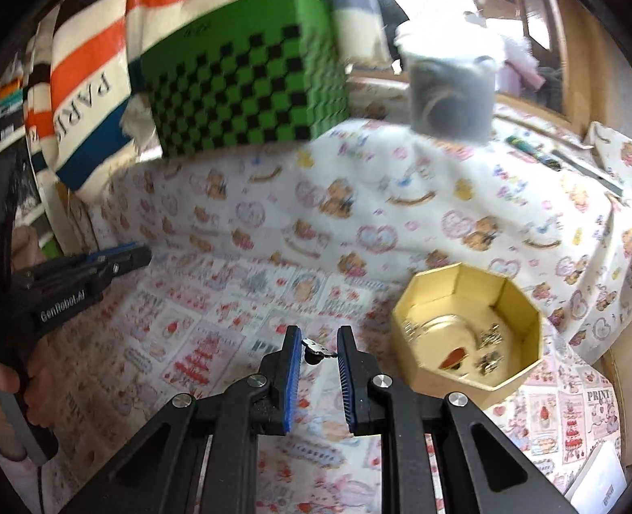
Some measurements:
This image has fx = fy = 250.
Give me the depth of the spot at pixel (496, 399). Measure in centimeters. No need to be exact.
12 centimeters

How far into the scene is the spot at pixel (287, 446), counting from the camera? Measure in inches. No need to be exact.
5 inches

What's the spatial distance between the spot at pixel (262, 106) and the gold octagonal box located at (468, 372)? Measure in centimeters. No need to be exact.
25 centimeters

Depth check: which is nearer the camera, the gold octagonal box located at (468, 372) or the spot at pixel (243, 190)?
the gold octagonal box located at (468, 372)

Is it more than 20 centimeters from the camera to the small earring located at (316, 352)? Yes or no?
no

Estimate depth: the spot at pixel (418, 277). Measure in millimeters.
198 millimeters

